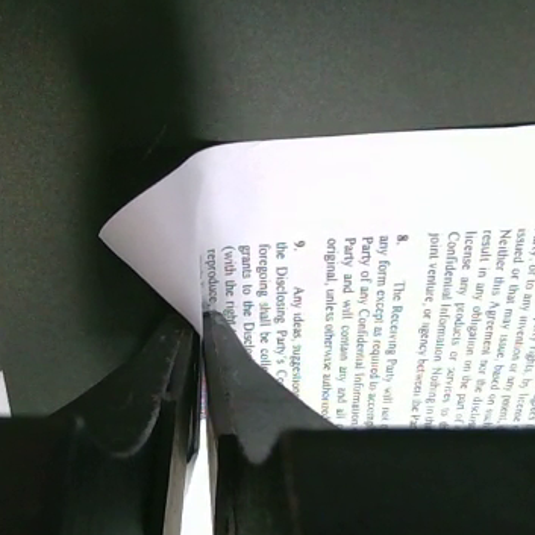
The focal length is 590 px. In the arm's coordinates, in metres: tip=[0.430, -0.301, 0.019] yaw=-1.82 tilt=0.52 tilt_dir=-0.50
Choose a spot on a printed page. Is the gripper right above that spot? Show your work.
Printed page: pixel (481, 276)
Spot straight below the gripper: (194, 324)
Gap right in the image: about 0.076 m
Gap up in the image: about 0.010 m
Image right, in the arm's axes = (cos(yaw), sin(yaw)) = (cos(-1.82), sin(-1.82)) = (-0.247, -0.969)
Image up, in the arm's axes = (-sin(yaw), cos(yaw)) = (0.969, -0.247)
Move = gap right * image right + gap up * image up = 0.076 * (-0.247, -0.969) + 0.010 * (0.969, -0.247) = (-0.009, -0.076) m
Goal = tip + move = (0.430, -0.301) + (-0.009, -0.076) = (0.421, -0.377) m
Length of the move = sqrt((-0.009)^2 + (-0.076)^2) = 0.077 m
Lined up (within 0.02 m)? 0.077 >= 0.02, so no
